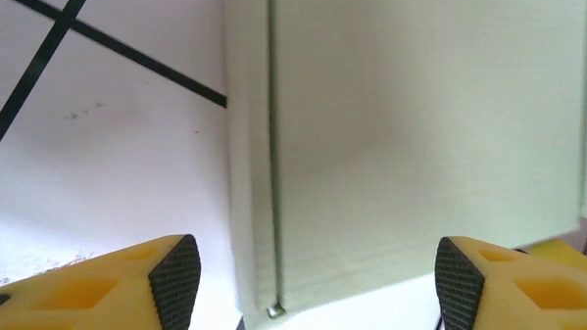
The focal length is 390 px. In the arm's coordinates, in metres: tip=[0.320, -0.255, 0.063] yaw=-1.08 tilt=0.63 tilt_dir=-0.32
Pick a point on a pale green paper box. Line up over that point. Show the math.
Pale green paper box: at (412, 141)
Spot straight below the gripper: (286, 230)
Offset right in the image ≈ 0.045 m
Offset up in the image ≈ 0.022 m
Image right, in the arm's axes = (cos(yaw), sin(yaw)) = (cos(-1.08), sin(-1.08)) = (0.471, -0.882)
Image up, in the arm's axes = (-sin(yaw), cos(yaw)) = (0.882, 0.471)
Move = offset right · image right + offset up · image up = 0.045 · (0.471, -0.882) + 0.022 · (0.882, 0.471) = (0.041, -0.029) m
New position = tip + move = (0.320, -0.255) + (0.041, -0.029) = (0.361, -0.284) m
Length of the move = √(0.041² + (-0.029)²) = 0.050 m
Lined up before the move (within 0.02 m)? 0.050 ≥ 0.02, so no
